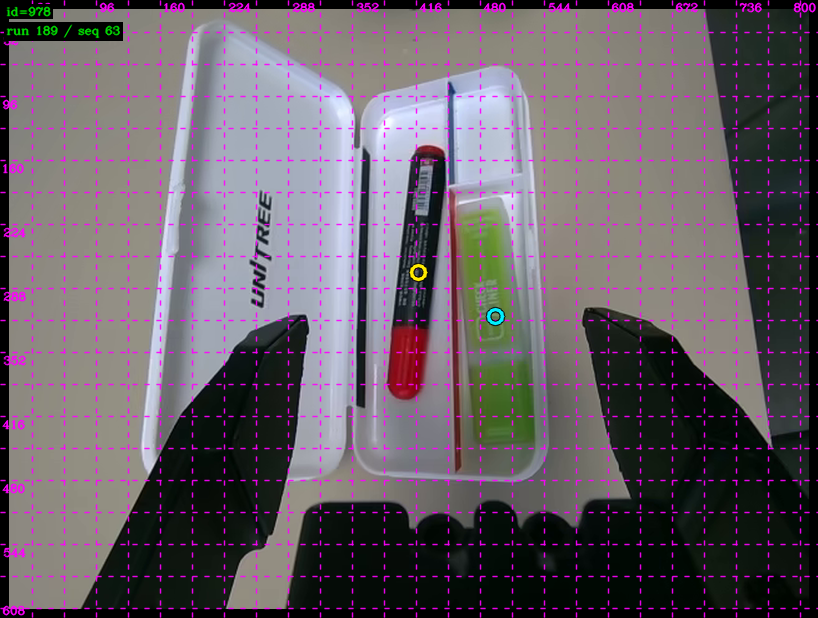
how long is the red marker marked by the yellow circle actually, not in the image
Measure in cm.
12.5cm.
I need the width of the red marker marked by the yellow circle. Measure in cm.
1.8cm.
